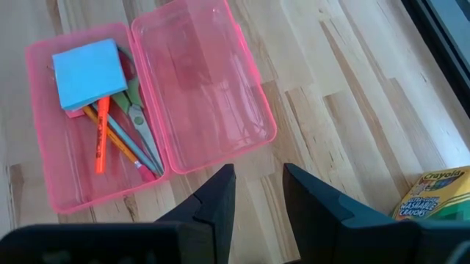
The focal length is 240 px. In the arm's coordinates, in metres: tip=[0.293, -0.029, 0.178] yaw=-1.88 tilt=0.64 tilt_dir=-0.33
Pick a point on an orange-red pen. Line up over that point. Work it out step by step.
Orange-red pen: at (103, 136)
Where the gripper would land: (244, 189)
Gap right in the image ≈ -0.168 m
Gap up in the image ≈ 0.059 m
Image right, in the arm's axes = (cos(yaw), sin(yaw)) = (cos(-1.88), sin(-1.88)) = (-0.304, -0.953)
Image up, in the arm's axes = (-sin(yaw), cos(yaw)) = (0.953, -0.304)
Move = gap right × image right + gap up × image up = -0.168 × (-0.304, -0.953) + 0.059 × (0.953, -0.304) = (0.107, 0.142) m
New position = tip + move = (0.293, -0.029) + (0.107, 0.142) = (0.400, 0.113) m
Length of the move = √(0.107² + 0.142²) = 0.178 m
Lined up to begin with (within 0.02 m)? 0.178 ≥ 0.02, so no
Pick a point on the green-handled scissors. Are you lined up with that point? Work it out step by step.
Green-handled scissors: at (139, 120)
Where the gripper would land: (244, 189)
Gap right in the image ≈ -0.131 m
Gap up in the image ≈ 0.081 m
Image right, in the arm's axes = (cos(yaw), sin(yaw)) = (cos(-1.88), sin(-1.88)) = (-0.304, -0.953)
Image up, in the arm's axes = (-sin(yaw), cos(yaw)) = (0.953, -0.304)
Move = gap right × image right + gap up × image up = -0.131 × (-0.304, -0.953) + 0.081 × (0.953, -0.304) = (0.117, 0.100) m
New position = tip + move = (0.293, -0.029) + (0.117, 0.100) = (0.410, 0.071) m
Length of the move = √(0.117² + 0.100²) = 0.154 m
Lined up (within 0.02 m)? 0.154 ≥ 0.02, so no
